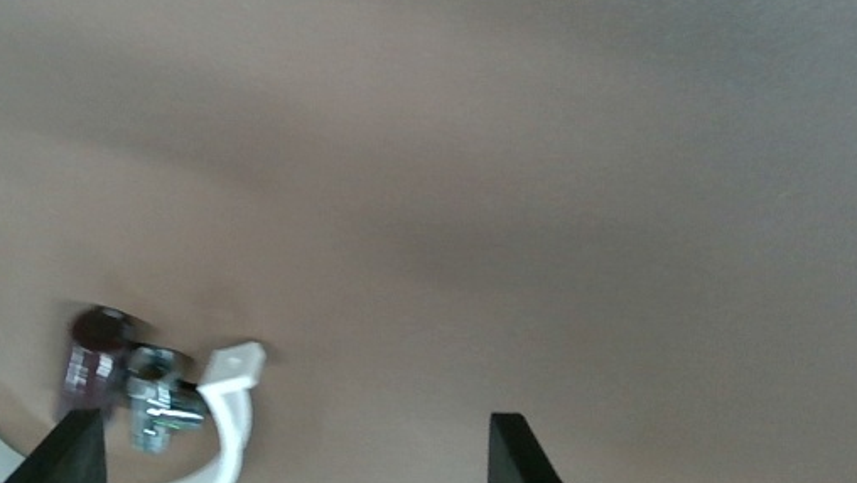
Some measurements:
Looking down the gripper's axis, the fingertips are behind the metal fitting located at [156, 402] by 0.15 m.
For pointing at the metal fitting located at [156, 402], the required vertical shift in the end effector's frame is down.
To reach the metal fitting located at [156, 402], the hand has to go left.
